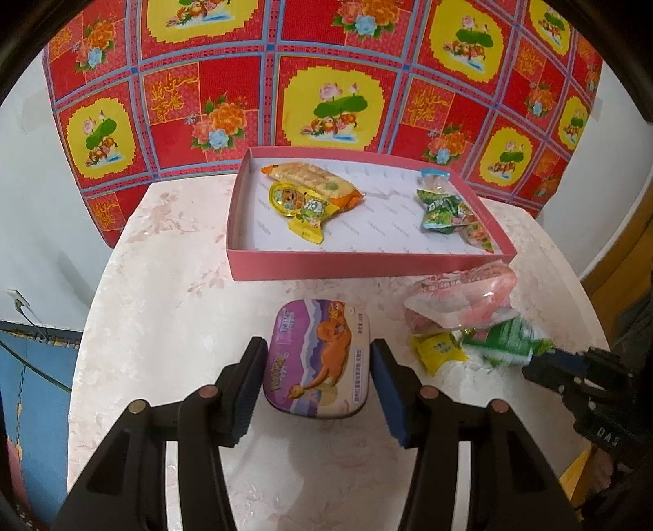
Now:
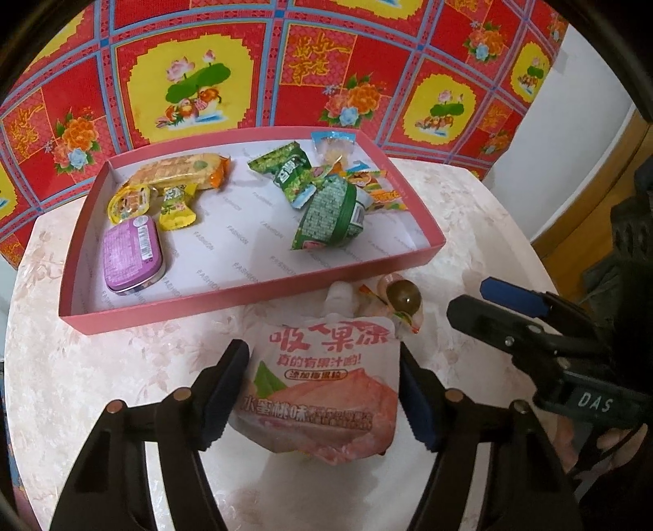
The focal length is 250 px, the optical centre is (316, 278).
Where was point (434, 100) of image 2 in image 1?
[503, 148]
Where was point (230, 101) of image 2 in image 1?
[362, 127]
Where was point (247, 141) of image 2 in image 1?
[370, 162]
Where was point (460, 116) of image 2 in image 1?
[520, 162]
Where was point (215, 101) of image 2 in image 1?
[352, 125]
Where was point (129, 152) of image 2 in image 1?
[272, 147]
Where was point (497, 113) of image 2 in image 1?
[547, 160]
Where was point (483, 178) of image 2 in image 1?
[535, 217]
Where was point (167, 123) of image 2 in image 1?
[310, 132]
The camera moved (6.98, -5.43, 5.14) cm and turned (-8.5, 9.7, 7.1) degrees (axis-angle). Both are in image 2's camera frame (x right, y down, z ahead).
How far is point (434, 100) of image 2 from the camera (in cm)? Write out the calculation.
Match in image 1: (503, 148)
Lens distortion: too large to triangulate
Depth ~ 22.6 cm
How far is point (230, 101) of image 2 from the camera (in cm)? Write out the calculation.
Match in image 1: (362, 127)
Lens distortion: too large to triangulate
Depth ~ 17.9 cm
